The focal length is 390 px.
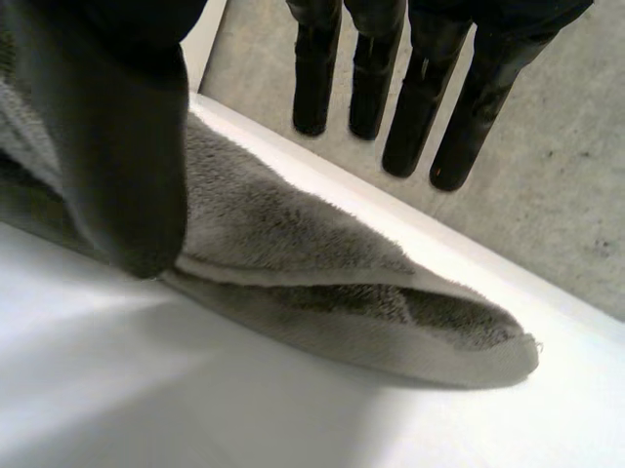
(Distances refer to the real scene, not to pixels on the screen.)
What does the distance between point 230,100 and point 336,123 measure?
0.260 metres

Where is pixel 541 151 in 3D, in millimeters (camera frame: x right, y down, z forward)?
(316, -108, 519)

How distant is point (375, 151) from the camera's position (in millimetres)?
644

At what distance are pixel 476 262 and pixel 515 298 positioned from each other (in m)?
0.071

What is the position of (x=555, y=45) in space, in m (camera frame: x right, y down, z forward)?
(0.325, -0.245, 0.503)

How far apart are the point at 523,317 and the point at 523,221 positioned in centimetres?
18.8

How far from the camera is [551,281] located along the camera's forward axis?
0.519m

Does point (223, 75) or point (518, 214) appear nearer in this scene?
point (518, 214)

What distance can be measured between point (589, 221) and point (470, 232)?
0.481 feet

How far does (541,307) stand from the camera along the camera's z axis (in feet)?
1.429

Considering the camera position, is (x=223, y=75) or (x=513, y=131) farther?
(x=223, y=75)

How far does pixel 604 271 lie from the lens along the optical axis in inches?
19.26

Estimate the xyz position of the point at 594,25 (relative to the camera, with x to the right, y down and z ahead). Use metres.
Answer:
(0.359, -0.259, 0.480)

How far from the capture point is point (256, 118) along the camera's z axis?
2.530ft

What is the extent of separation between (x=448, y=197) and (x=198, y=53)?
0.580m

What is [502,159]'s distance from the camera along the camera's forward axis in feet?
1.786

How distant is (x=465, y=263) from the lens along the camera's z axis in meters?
0.472

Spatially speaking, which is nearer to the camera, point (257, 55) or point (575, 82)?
point (575, 82)

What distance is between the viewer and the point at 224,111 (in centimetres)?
75.2

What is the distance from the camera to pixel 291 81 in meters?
0.725

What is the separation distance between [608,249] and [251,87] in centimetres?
65.7
